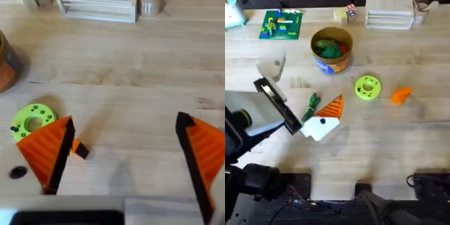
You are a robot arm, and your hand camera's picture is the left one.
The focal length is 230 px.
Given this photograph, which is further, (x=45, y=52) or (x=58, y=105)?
(x=45, y=52)

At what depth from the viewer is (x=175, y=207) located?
0.413 m

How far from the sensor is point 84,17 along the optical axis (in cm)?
57.6

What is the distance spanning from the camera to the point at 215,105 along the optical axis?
0.473m

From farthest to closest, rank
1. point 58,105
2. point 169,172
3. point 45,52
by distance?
point 45,52
point 58,105
point 169,172

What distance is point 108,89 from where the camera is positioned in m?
0.503

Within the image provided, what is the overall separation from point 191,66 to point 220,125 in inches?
5.73

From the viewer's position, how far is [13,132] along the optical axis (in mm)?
462

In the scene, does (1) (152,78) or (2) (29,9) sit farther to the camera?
(2) (29,9)

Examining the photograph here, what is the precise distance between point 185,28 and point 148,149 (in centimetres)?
31.0

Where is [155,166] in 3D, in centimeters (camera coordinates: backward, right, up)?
(-44.0, 8.3, -10.3)

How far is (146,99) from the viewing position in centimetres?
48.9

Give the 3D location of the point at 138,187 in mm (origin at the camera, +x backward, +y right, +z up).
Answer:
(-430, 49, -140)

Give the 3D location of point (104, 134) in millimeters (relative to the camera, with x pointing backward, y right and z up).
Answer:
(-468, -16, -45)

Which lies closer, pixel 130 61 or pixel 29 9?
pixel 130 61

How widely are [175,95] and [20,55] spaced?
0.373 meters

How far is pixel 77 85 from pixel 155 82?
0.563 feet

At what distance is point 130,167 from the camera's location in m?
0.442

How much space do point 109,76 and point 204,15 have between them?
285mm

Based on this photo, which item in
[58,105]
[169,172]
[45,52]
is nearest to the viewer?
[169,172]

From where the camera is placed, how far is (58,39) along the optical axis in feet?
1.833

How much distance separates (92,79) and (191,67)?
0.731ft

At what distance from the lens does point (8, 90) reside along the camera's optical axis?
1.703 ft
